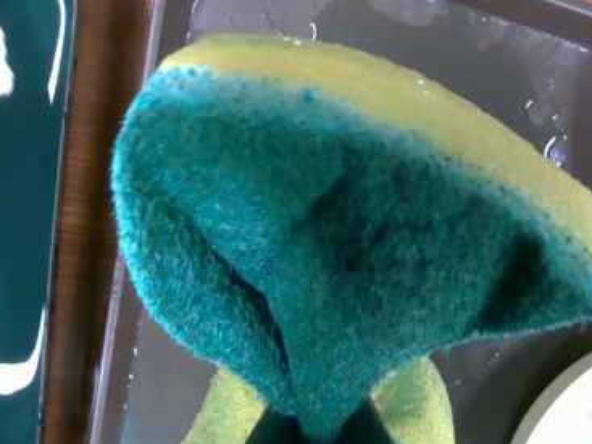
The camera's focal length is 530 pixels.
Q1. Guess how far the sponge near [339, 242] is from the lens. I need it in centimetres.
A1. 7.0 centimetres

Q2. What's the distance to the spot at [4, 394] from the camera position? I need it in centimetres.
A2. 24.3 centimetres

Q3. Say the depth of the spot at [262, 296]. I need it in centimetres.
A3. 7.7 centimetres

Q4. How far away does the spot at [208, 339] sit from the point where this was shot? I need it in centimetres.
A4. 7.8 centimetres

Q5. I want to know how far the sponge near [339, 242] is from the spot at [442, 165]. I need it in centimetres.
A5. 1.7 centimetres

